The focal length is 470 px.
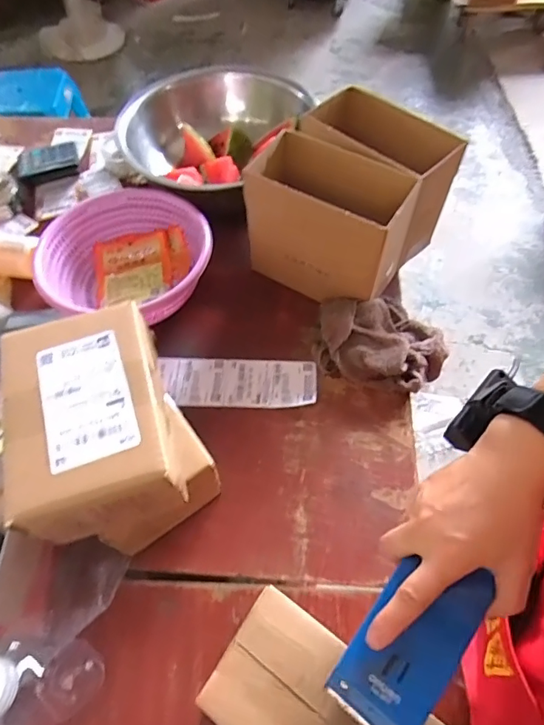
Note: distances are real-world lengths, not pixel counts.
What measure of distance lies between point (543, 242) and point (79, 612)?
72.87 inches

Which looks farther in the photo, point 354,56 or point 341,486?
point 354,56

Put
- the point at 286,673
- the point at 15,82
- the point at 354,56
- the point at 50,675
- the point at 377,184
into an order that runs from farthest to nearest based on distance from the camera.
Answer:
the point at 354,56 > the point at 15,82 > the point at 377,184 > the point at 50,675 > the point at 286,673

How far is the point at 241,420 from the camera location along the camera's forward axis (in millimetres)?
641

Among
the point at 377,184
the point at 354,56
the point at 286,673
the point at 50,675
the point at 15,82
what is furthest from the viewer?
the point at 354,56

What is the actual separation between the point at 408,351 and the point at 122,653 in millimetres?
500

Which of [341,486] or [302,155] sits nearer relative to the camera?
[341,486]

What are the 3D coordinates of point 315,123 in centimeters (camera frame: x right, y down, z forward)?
(6.2, -34.1, 67.0)

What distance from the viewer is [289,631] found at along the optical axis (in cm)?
39.4

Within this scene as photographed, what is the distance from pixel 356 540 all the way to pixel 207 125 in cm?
79.1

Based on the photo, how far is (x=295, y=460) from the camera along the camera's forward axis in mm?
609

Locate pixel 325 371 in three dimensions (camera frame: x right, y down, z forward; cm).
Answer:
(7.6, 1.4, 67.4)

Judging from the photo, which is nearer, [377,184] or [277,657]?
[277,657]

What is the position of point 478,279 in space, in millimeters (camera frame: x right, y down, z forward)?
(727, -295, 1656)

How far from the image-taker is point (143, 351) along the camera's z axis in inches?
18.07

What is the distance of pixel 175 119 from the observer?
88.5 centimetres

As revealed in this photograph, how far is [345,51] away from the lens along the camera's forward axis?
246.0cm

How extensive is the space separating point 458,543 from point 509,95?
8.955ft

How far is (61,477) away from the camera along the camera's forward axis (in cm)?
39.0

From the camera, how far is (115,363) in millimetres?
445

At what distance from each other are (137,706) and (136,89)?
270.6 cm

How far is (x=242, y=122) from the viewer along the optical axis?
3.046 ft

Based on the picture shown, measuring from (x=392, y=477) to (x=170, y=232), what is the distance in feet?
1.70
